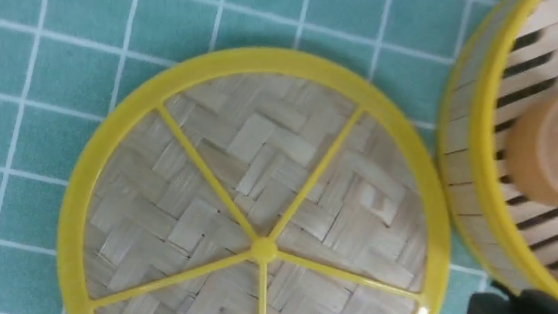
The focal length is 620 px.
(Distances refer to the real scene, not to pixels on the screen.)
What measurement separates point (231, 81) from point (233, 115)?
0.066ft

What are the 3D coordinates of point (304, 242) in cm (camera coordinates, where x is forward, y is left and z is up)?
(33.9, -1.4, -4.7)

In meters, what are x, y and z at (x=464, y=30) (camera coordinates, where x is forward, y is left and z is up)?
(0.389, -0.113, 0.077)

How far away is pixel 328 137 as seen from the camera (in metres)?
0.351

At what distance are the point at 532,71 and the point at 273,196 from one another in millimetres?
162

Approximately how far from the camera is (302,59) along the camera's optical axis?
360 millimetres

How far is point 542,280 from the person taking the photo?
311mm

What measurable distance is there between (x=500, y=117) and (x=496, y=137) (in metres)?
0.012

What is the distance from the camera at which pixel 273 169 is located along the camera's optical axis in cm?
34.2

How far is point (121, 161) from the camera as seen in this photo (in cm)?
34.3

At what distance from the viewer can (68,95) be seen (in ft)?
1.193

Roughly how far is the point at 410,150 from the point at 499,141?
0.158 ft

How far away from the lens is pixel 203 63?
0.354 meters

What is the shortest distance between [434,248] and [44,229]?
0.226 meters

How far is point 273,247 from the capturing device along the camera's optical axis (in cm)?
33.4

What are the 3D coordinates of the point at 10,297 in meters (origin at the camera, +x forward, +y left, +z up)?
(0.353, 0.154, -0.081)

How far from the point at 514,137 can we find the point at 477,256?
7.7 centimetres

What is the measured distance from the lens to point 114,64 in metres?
0.367
